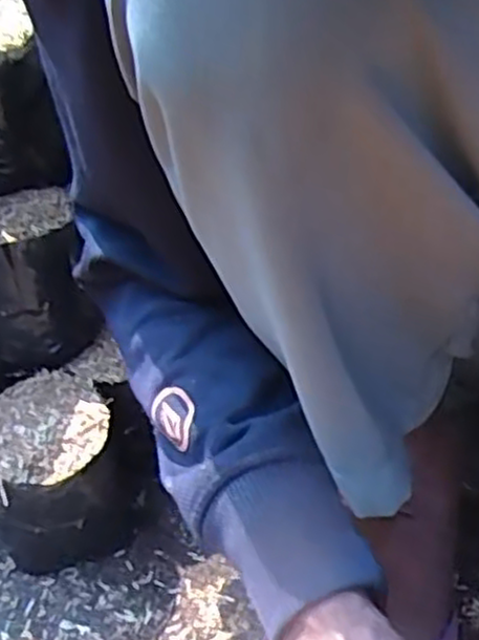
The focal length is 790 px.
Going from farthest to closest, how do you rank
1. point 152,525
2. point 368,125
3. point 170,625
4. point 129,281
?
1. point 152,525
2. point 170,625
3. point 129,281
4. point 368,125

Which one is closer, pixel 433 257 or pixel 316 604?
pixel 433 257

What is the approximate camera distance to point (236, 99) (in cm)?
20.5

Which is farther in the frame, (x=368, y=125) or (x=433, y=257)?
(x=433, y=257)

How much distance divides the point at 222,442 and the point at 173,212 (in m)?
0.104

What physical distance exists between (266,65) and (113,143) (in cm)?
12.8

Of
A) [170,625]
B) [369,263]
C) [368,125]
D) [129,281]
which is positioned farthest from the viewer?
[170,625]

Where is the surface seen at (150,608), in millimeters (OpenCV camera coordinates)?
(-59, 191, 511)

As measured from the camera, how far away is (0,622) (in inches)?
19.79

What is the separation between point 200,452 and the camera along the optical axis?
1.186 ft

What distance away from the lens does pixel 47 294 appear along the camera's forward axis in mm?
518

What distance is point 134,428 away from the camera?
1.885 ft

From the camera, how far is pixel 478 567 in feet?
1.752

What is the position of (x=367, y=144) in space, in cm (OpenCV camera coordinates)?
(3.4, -4.7, 21.4)

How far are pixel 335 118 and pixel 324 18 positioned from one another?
0.025 meters

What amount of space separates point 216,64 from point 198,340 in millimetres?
188

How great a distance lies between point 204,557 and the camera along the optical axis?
0.541m

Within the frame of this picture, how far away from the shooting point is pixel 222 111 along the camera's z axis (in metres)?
0.210

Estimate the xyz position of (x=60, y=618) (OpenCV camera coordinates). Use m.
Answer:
(-0.118, 0.196, 0.506)

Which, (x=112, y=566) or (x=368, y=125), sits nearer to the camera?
(x=368, y=125)

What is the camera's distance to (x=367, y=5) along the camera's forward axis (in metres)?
0.190

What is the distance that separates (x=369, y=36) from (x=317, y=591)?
210 millimetres

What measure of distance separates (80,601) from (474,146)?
41.3 cm
